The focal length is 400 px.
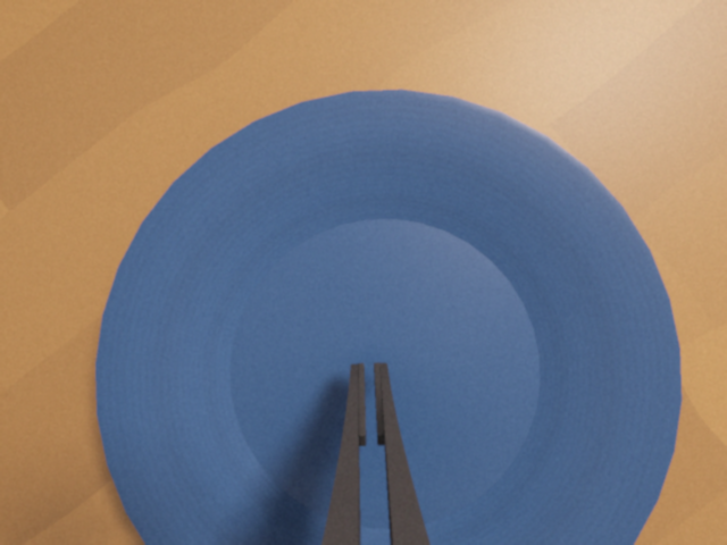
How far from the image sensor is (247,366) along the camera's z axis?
171 millimetres

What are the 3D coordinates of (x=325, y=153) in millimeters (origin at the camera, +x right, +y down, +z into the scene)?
(-15, -48, 161)

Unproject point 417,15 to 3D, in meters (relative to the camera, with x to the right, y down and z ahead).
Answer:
(0.023, -0.111, 0.174)

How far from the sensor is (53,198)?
176 millimetres

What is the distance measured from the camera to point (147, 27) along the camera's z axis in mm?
175

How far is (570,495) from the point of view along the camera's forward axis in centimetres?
16.1

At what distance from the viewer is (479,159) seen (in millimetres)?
160

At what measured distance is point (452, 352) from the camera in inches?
6.67

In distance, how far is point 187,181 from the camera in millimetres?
158

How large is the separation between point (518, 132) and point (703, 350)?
12.4cm

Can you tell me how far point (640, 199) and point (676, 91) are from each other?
0.160 ft

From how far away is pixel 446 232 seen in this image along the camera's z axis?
0.169m

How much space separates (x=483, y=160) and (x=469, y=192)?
0.013m

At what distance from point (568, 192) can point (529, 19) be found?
8.0 cm
